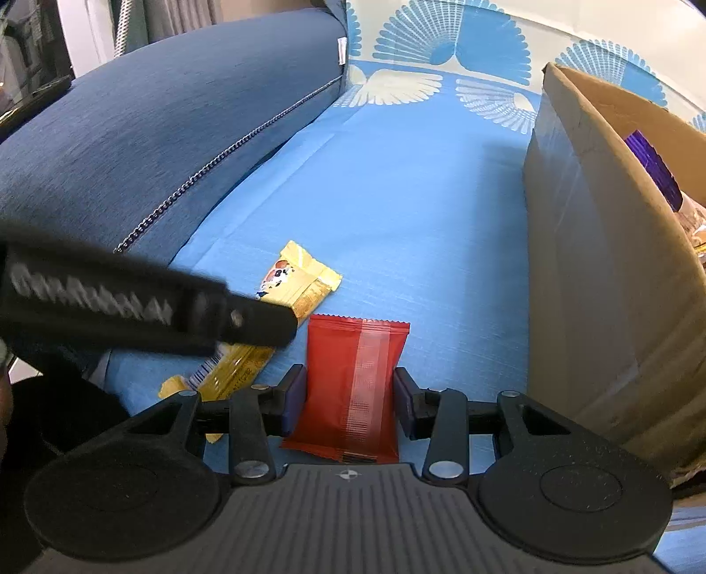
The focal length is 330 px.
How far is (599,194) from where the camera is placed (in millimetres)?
109

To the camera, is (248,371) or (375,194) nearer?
(248,371)

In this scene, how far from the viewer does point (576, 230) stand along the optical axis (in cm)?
13.6

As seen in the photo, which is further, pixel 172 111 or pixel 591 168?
pixel 172 111

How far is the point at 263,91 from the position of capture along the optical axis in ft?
1.051

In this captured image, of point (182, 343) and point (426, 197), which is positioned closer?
point (182, 343)

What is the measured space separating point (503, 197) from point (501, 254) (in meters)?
0.083

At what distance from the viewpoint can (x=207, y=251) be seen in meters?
0.254

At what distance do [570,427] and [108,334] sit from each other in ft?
0.351

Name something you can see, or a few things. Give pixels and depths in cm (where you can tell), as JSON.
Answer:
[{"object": "yellow bar", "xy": [300, 283], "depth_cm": 18.7}, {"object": "tall open cardboard box", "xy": [587, 247], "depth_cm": 12.0}, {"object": "dark blue cushion", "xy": [155, 133], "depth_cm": 20.8}, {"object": "red packet", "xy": [353, 375], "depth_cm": 14.6}, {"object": "purple wrapper", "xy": [653, 172]}]

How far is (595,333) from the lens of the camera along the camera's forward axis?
98 millimetres

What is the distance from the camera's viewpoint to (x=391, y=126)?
1.275ft

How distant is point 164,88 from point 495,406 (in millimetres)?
310

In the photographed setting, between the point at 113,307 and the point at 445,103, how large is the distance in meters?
0.540

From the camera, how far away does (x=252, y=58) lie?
0.940 feet

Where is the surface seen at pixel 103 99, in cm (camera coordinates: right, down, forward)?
(-18.7, -15.0, 16.4)

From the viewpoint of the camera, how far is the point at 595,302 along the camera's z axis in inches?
4.08

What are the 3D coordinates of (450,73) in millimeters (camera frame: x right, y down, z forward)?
(176, -389, 463)
